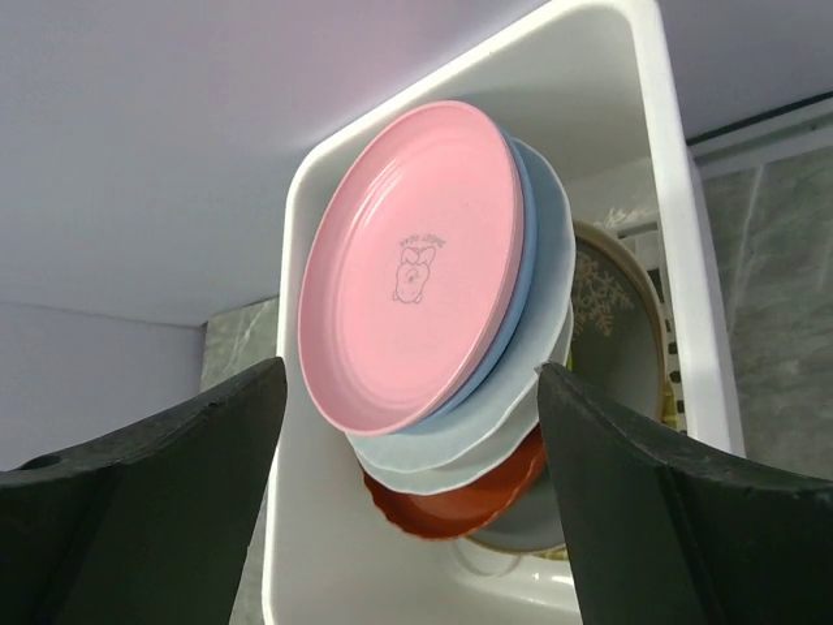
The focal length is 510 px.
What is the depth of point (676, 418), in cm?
28.3
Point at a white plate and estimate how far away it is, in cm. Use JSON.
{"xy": [432, 443], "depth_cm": 27.1}
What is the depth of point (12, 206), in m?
0.45
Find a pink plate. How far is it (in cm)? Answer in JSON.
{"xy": [414, 257], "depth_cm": 31.0}
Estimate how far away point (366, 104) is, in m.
0.33
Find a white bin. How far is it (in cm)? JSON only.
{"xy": [574, 78], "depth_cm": 28.3}
